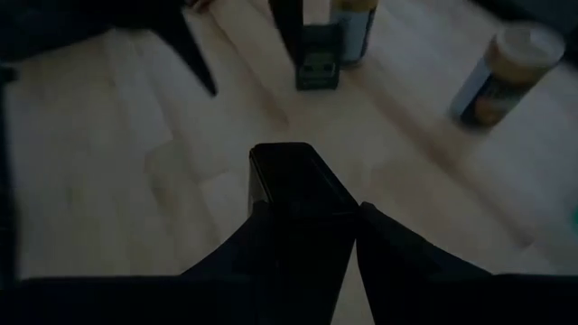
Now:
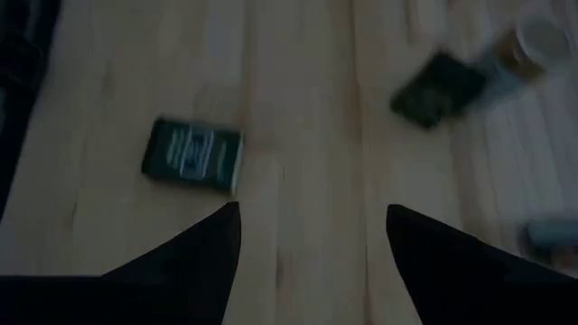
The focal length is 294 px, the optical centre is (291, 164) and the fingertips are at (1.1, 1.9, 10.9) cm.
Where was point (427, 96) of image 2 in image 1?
[311, 59]
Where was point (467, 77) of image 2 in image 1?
[331, 32]
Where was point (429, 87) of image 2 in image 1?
[307, 51]
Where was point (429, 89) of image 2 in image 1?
[308, 53]
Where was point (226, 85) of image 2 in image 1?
[162, 145]
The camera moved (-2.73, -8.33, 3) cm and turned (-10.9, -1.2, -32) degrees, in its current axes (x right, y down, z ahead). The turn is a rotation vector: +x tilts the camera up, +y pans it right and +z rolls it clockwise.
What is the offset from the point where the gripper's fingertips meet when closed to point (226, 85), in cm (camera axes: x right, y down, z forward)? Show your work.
Same point in image 1: (162, 145)
Lens distortion: small
Corrected for the turn = (162, 145) rotated by (10.9, 1.2, 32) degrees = (209, 23)
Shift in y = 23 - 85 = -62 px
Pixels from centre = 23 - 164 = -141 px
Depth = (focal length × move down - pixels from centre × move ahead) / shift = (294 × (-8.33) - (-141) × 3) / (-62) = (-2449.02 - (-423)) / (-62) = -2026.02 / (-62) = 32.7 cm
Right of the camera = (x - centre x) × depth / focal length = (226 - 291) × 32.7 / 294 = -7.2 cm
Down from the camera = (y - centre y) × depth / focal length = (85 - 164) × 32.7 / 294 = -8.8 cm
Offset = (right, down, depth) - fingertips = (-7.2, -8.8, 32.7) - (1.1, 1.9, 10.9) = (-8.3, -10.7, 21.8) cm
Between the fingers? no
